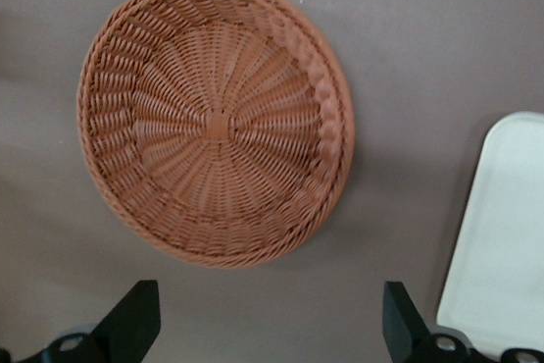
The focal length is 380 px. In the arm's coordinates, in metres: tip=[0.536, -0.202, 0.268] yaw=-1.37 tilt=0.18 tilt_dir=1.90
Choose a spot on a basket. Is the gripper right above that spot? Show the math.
Basket: at (216, 124)
Where the gripper would land: (327, 178)
Offset right in the picture ~ -0.128 m
Offset up in the picture ~ 0.048 m
Picture right, in the arm's axes = (cos(yaw), sin(yaw)) = (cos(-1.37), sin(-1.37)) = (0.199, -0.980)
Picture up, in the arm's axes = (-sin(yaw), cos(yaw)) = (0.980, 0.199)
Move = offset right * picture right + offset up * picture up = -0.128 * (0.199, -0.980) + 0.048 * (0.980, 0.199) = (0.022, 0.135) m
New position = tip + move = (0.536, -0.202) + (0.022, 0.135) = (0.558, -0.067) m
Distance to move = sqrt(0.022**2 + 0.135**2) = 0.137 m
Lined up (within 0.02 m)? 0.137 >= 0.02, so no
